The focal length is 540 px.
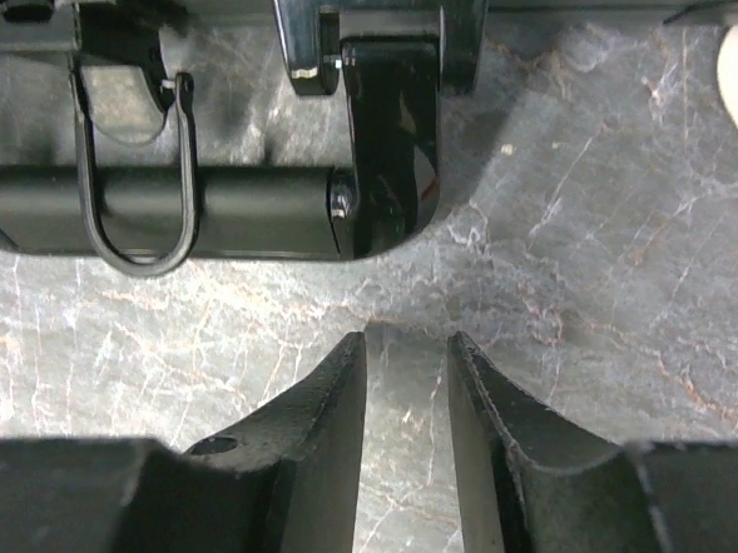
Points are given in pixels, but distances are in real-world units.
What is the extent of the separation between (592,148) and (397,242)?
0.06 metres

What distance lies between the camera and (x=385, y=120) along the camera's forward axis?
10.5cm

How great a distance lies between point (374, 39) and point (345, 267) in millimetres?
69

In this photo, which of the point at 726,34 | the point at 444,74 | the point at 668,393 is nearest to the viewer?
the point at 444,74

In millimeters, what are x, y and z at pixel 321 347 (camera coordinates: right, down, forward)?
(-13, 20, 158)

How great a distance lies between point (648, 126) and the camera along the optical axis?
0.426ft

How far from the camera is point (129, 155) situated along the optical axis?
154 mm

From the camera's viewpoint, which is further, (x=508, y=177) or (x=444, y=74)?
(x=508, y=177)

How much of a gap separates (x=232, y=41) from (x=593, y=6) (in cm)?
8.9

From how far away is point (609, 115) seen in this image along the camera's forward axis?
0.429 feet

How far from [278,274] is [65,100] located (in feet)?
0.25

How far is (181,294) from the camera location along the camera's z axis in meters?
0.16

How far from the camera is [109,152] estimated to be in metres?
0.15

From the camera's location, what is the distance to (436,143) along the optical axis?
0.356 ft

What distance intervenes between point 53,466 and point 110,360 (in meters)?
0.15

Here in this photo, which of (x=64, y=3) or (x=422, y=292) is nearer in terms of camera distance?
(x=64, y=3)

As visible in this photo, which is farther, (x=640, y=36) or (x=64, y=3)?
(x=640, y=36)

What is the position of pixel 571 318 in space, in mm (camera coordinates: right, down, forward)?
(55, 11, 144)

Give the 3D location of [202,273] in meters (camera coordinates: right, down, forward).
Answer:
(-0.047, -0.001, 0.159)

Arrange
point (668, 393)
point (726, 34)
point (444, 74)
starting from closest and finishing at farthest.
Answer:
point (444, 74) → point (726, 34) → point (668, 393)

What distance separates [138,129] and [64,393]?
96 mm

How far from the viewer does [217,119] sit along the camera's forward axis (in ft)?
0.49

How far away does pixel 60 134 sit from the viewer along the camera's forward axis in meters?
0.16
